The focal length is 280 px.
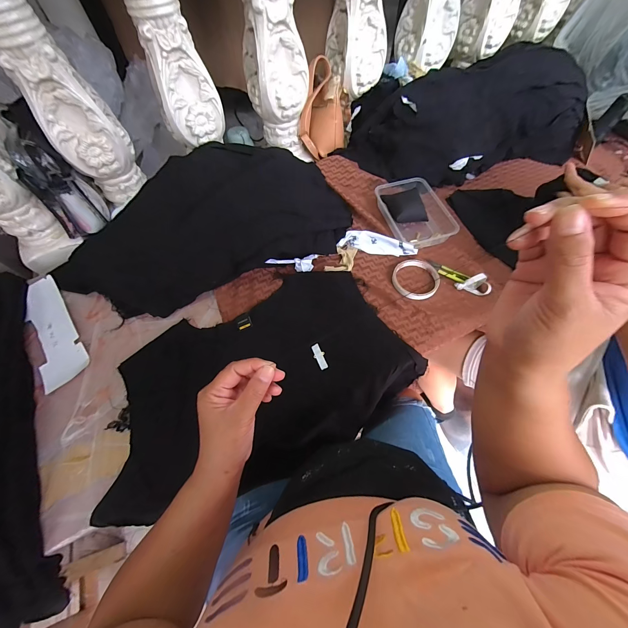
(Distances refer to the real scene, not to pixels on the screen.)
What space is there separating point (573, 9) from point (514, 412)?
1258 millimetres

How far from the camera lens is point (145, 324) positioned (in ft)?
1.672

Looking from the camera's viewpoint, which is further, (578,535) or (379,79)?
(379,79)

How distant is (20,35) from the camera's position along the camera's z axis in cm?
39.0

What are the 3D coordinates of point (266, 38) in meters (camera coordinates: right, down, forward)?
(-0.089, -0.516, 0.518)

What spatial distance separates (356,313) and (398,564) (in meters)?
0.345

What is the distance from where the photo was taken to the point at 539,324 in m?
0.173

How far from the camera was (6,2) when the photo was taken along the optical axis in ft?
1.209

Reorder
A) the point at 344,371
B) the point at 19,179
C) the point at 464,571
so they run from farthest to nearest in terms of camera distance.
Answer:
the point at 19,179 → the point at 344,371 → the point at 464,571

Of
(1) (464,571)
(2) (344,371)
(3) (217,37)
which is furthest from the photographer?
(3) (217,37)

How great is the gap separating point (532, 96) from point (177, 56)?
734mm

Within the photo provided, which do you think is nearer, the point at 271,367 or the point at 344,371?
the point at 271,367

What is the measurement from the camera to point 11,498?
0.363 m

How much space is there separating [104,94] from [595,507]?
1130 mm

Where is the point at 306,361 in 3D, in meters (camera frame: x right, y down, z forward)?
(-0.013, 0.080, 0.460)

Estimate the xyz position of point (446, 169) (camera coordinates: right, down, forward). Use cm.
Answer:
(29.9, -32.5, 62.0)

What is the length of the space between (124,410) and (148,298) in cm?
20.0

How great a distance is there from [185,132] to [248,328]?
425 mm

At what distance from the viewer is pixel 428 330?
1.544 feet

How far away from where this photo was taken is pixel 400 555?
19.8 centimetres

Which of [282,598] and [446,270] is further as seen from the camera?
[446,270]

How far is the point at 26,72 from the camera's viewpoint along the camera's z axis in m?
0.409

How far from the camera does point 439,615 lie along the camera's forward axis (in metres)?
0.163
